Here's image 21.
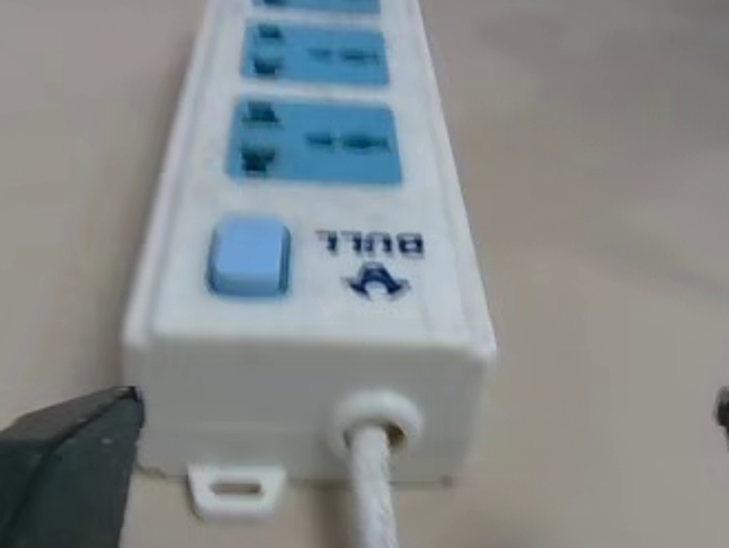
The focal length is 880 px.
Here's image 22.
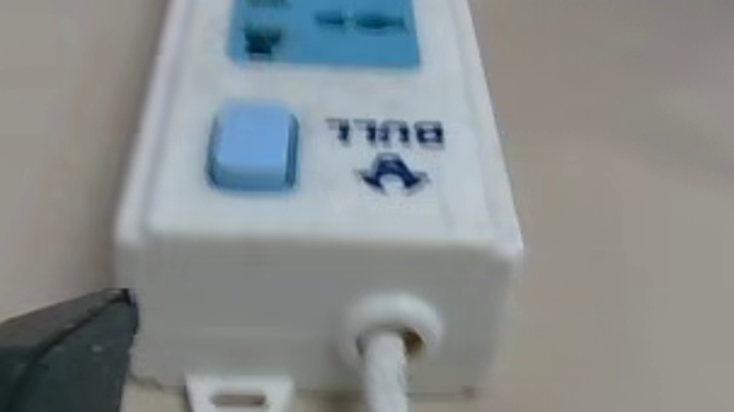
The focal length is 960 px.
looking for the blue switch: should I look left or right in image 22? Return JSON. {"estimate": "left"}
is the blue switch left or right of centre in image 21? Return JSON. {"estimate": "left"}
